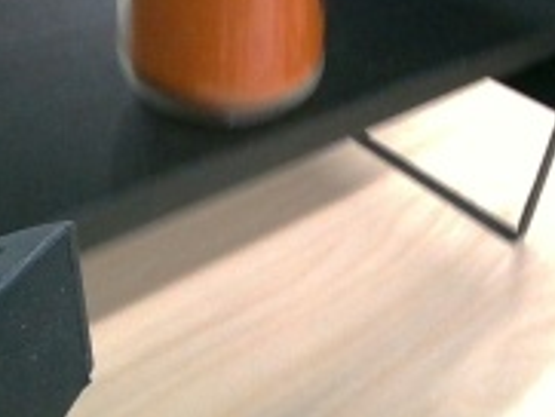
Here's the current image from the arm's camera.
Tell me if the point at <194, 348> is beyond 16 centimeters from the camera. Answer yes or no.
yes

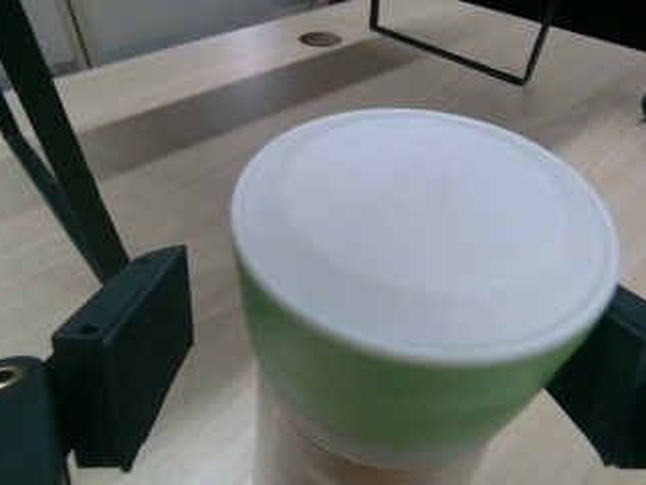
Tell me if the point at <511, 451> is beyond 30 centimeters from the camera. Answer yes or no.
no

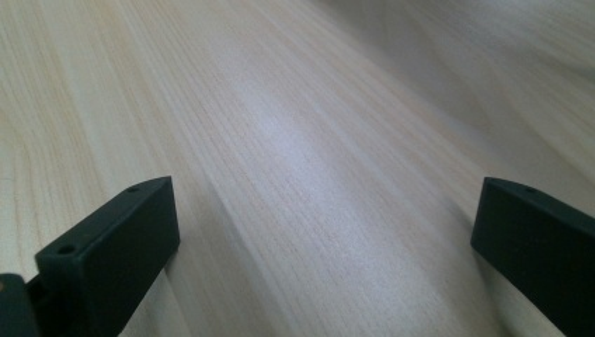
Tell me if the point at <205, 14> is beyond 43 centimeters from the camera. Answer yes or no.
no

